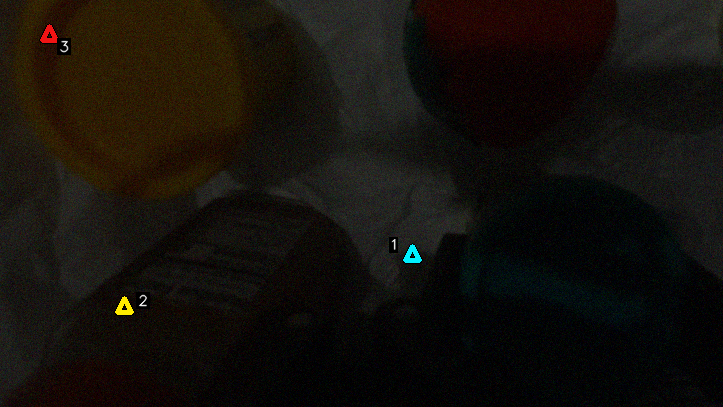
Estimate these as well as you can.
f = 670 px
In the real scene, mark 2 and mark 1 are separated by 0.084 m, point to point.
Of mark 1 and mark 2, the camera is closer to mark 2.
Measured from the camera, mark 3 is 0.147 m away.
